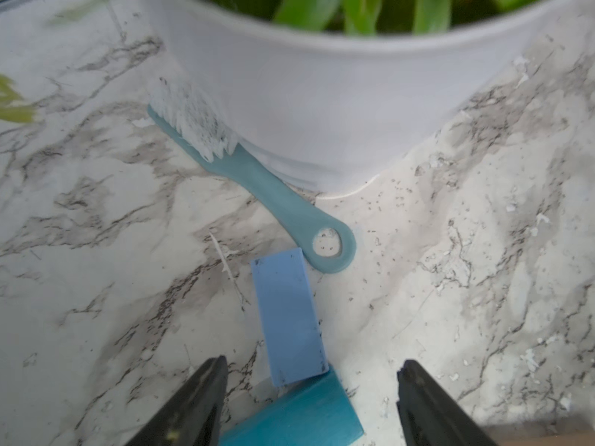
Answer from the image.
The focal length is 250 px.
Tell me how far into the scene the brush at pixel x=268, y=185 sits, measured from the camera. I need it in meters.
Close to 0.156 m.
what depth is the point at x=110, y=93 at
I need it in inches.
7.0 in or so.
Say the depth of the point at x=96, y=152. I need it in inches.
Maybe 6.6 in.
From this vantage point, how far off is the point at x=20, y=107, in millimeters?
Looks like 177 mm.
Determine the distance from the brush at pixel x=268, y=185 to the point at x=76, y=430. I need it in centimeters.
Estimated: 15.8 cm.
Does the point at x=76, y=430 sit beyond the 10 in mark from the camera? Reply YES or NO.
NO.
